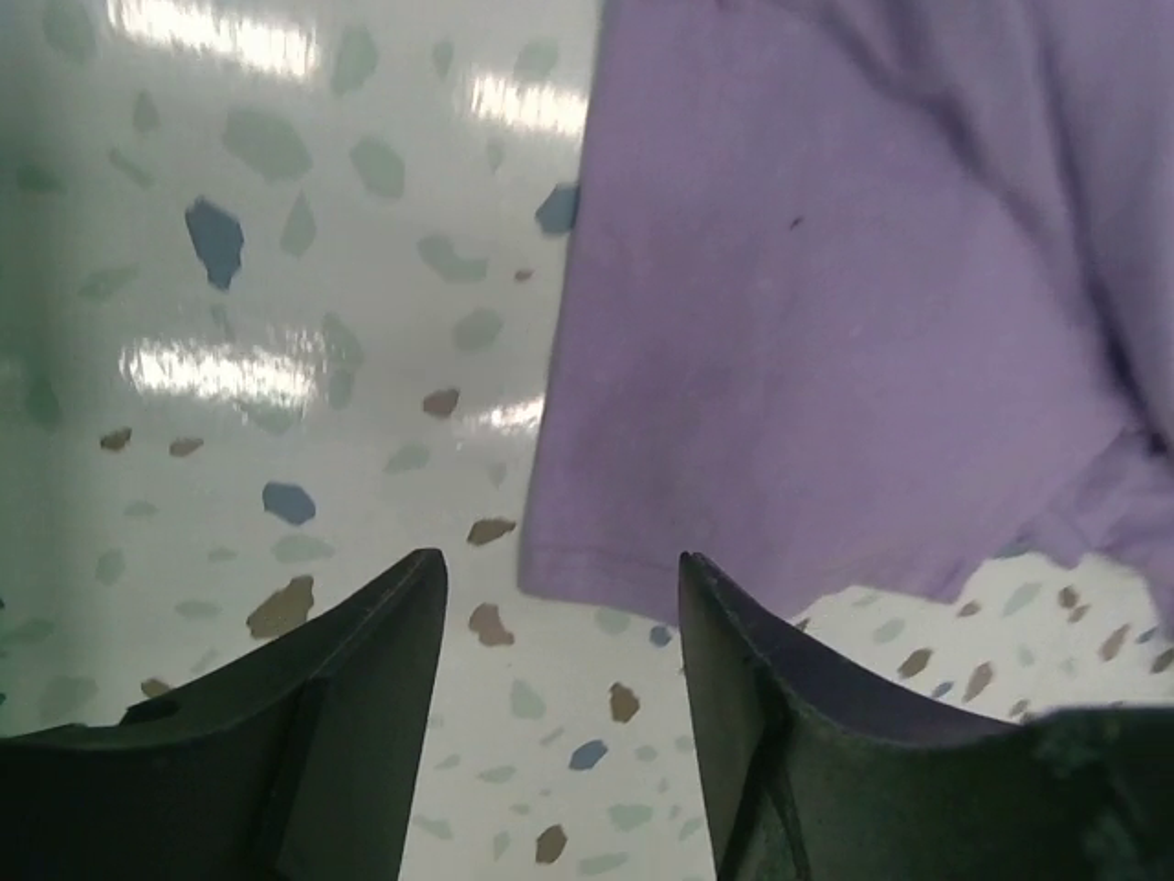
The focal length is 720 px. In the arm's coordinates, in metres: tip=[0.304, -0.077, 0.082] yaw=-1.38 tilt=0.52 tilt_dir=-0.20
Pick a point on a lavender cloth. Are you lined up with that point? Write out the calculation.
Lavender cloth: pixel (874, 228)
Spot straight below the gripper: (514, 440)
Gap right in the image: about 0.113 m
Gap up in the image: about 0.062 m
Image right, in the arm's axes = (cos(yaw), sin(yaw)) = (cos(-1.38), sin(-1.38)) = (0.190, -0.982)
Image up, in the arm's axes = (-sin(yaw), cos(yaw)) = (0.982, 0.190)
Move = gap right * image right + gap up * image up = 0.113 * (0.190, -0.982) + 0.062 * (0.982, 0.190) = (0.082, -0.099) m
Goal = tip + move = (0.304, -0.077) + (0.082, -0.099) = (0.386, -0.176) m
Length of the move = sqrt(0.082^2 + (-0.099)^2) = 0.129 m
Lined up (within 0.02 m)? 0.129 >= 0.02, so no
